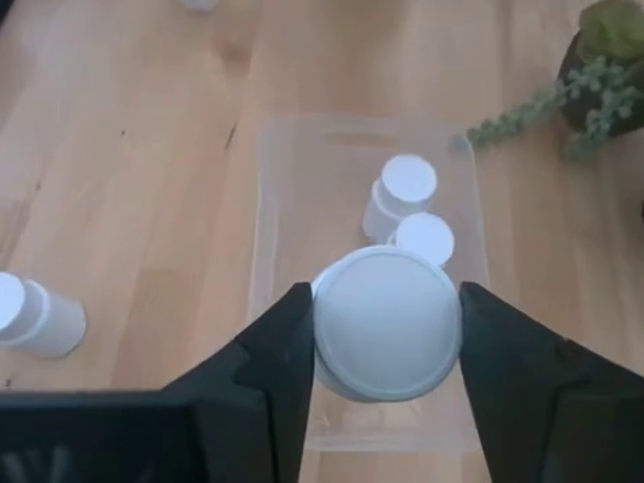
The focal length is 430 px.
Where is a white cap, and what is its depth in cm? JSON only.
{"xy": [385, 297], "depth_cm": 9.3}
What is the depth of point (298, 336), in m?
0.079
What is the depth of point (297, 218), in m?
0.332
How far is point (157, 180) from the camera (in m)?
0.336
